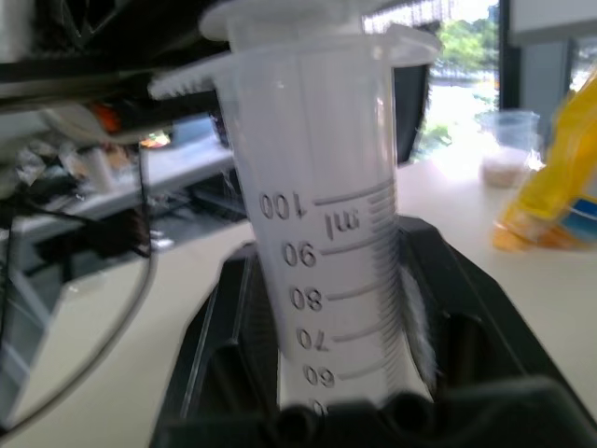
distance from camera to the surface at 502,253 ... 38.3 centimeters
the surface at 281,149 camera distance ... 6.8 centimeters
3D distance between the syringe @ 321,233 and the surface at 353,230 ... 0.6 centimeters
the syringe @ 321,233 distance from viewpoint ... 7.2 centimeters
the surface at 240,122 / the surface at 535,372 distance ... 6.8 centimeters
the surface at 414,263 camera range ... 7.3 centimeters
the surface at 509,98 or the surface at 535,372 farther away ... the surface at 509,98
